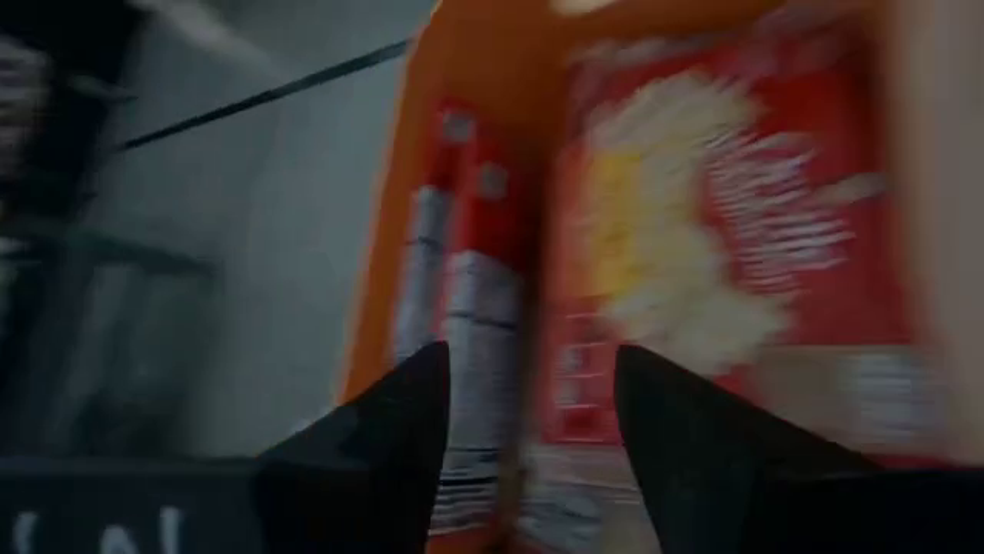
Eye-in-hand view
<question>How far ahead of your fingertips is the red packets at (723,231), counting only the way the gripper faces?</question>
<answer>About 4.7 cm along the axis.</answer>
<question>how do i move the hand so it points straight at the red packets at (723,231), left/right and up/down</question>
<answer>Move the gripper 5.7 cm right and 1.9 cm up.</answer>
